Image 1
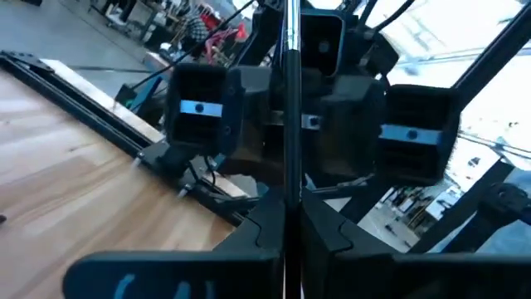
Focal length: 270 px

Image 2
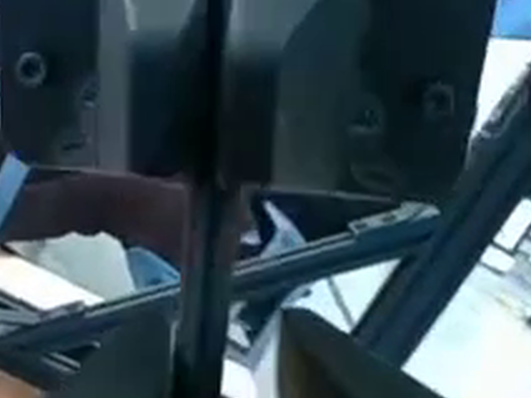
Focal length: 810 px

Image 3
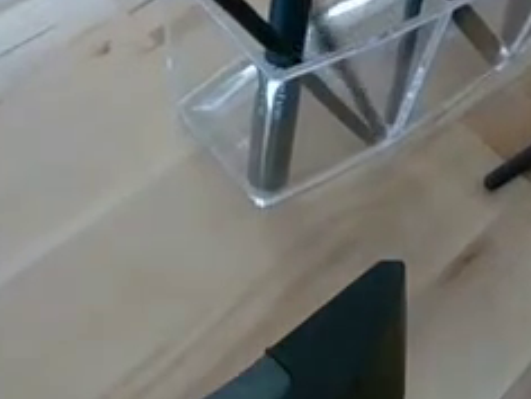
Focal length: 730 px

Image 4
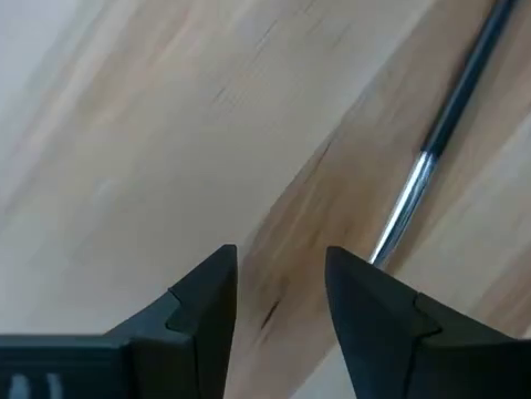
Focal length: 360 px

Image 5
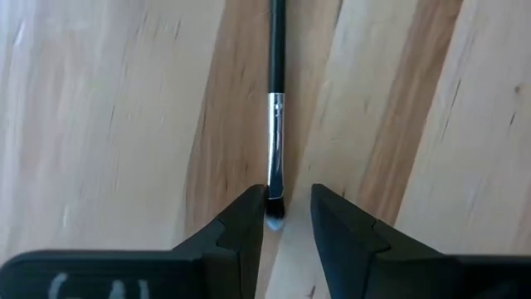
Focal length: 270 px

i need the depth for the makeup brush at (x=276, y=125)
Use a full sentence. The distance between the lens and the makeup brush at (x=276, y=125) is 9.2 centimeters.
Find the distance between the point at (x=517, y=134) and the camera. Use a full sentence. The camera sees the point at (x=517, y=134) at a depth of 9.2 centimeters.
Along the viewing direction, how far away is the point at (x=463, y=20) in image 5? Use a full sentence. The point at (x=463, y=20) in image 5 has a depth from the camera of 8.8 centimeters.
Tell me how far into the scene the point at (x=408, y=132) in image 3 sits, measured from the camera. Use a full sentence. The camera is separated from the point at (x=408, y=132) in image 3 by 27.5 centimeters.
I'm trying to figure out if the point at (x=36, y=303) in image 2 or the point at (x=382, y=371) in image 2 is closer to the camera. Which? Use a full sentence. The point at (x=36, y=303) in image 2 and the point at (x=382, y=371) in image 2 differ in depth, and the closer of them is the point at (x=382, y=371) in image 2.
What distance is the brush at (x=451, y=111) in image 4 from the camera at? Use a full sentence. Measured from the camera, the brush at (x=451, y=111) in image 4 is 10.9 centimeters away.
